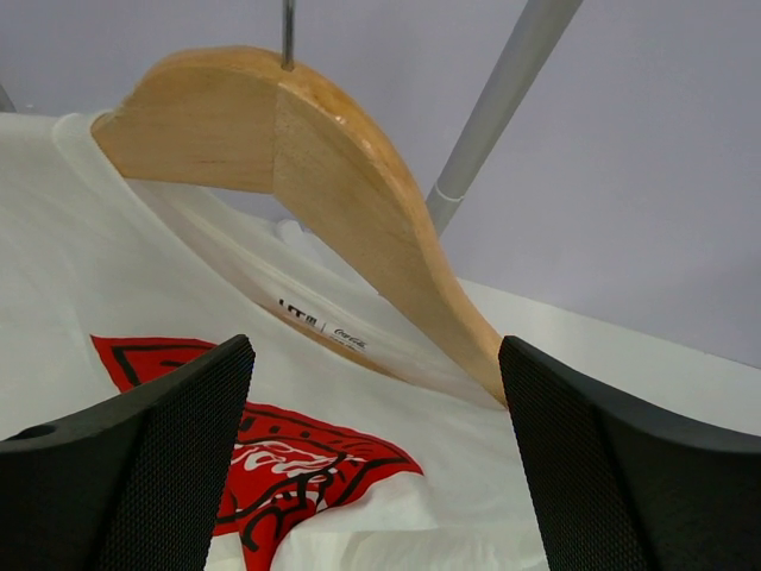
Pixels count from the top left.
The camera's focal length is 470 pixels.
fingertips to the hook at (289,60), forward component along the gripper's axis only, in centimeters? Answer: 3.3
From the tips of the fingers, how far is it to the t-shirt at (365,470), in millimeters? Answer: 252
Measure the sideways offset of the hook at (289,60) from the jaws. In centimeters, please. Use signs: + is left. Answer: 2.1
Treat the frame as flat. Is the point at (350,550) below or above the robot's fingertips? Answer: below
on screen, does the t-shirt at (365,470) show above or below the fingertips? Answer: below
